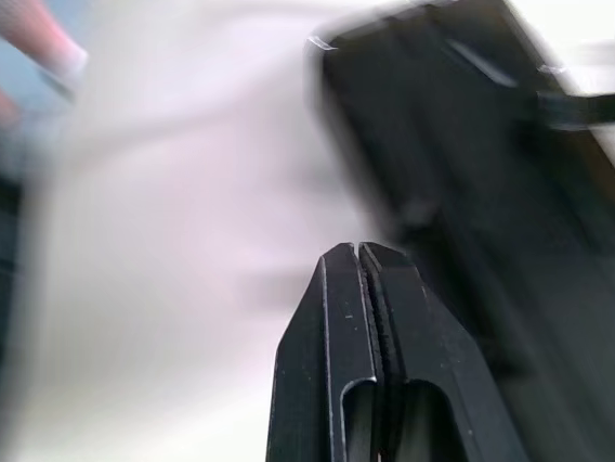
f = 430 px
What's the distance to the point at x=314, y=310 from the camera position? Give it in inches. approximately 2.8 in
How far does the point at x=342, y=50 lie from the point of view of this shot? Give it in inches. approximately 6.0 in
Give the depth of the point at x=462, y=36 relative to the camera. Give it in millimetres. approximately 150 mm
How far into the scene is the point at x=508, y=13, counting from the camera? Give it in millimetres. approximately 153 mm
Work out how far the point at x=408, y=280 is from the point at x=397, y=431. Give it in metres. approximately 0.024 m
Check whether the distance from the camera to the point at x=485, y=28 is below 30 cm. yes
